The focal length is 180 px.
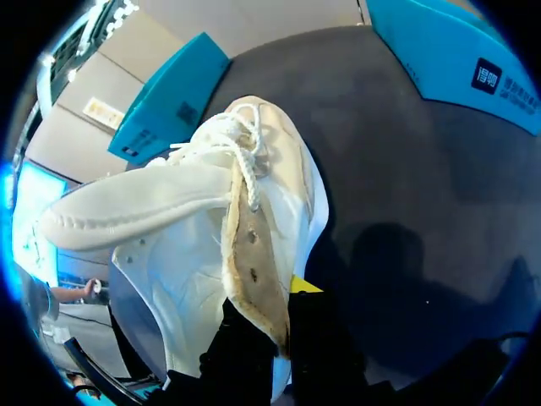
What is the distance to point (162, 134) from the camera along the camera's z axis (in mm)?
299

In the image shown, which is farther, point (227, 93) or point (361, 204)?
point (227, 93)

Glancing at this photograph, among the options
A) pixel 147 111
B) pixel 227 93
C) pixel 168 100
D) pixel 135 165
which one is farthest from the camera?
pixel 135 165

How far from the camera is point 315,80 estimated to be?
226mm

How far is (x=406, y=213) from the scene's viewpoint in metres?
0.14

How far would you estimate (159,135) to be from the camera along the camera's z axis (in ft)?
0.99

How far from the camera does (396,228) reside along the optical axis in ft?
0.46

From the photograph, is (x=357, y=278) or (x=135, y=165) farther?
(x=135, y=165)

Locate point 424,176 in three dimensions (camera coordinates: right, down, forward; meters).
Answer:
(0.146, -0.033, 0.138)

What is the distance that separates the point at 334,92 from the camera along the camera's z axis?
206 millimetres

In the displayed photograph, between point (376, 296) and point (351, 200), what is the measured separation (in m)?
0.10

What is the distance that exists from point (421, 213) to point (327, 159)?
0.379 ft

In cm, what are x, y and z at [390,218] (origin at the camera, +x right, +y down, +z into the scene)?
(10.2, 1.0, 14.5)

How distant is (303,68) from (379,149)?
217mm

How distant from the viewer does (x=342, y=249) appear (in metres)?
0.16

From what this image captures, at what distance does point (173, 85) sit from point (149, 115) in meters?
0.08

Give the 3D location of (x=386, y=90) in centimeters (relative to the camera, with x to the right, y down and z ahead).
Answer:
(14.4, -16.3, 17.4)

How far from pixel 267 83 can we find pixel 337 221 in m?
0.28

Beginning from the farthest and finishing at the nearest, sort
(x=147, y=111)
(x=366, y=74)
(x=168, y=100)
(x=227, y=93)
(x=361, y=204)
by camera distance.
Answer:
(x=227, y=93) → (x=168, y=100) → (x=147, y=111) → (x=366, y=74) → (x=361, y=204)

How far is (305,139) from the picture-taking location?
8.04 inches

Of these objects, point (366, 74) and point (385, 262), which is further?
point (366, 74)

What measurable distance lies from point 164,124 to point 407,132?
0.40 meters

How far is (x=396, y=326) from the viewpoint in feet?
0.38
